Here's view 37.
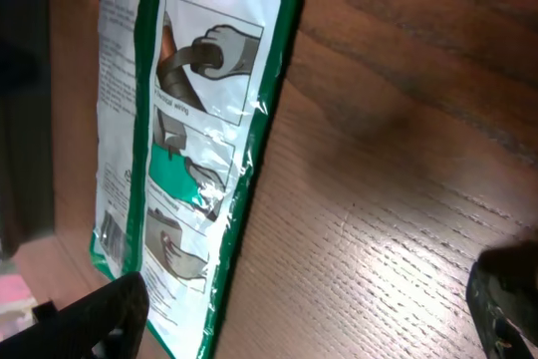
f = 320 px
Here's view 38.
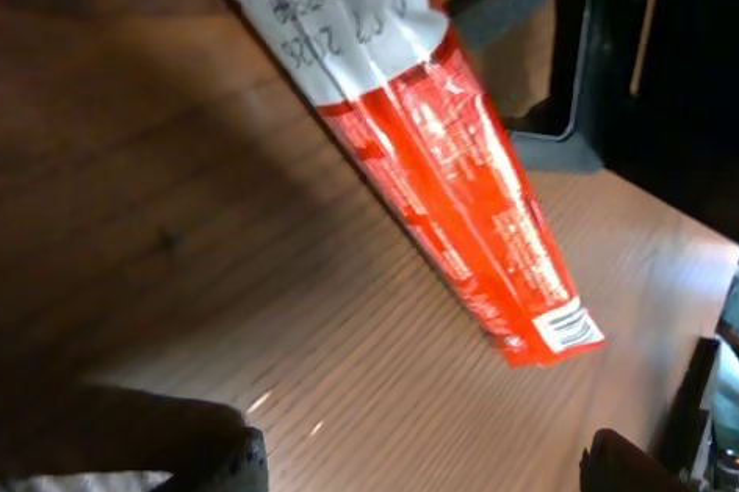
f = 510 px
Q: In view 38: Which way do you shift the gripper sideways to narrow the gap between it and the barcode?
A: right
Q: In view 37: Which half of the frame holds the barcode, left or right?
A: left
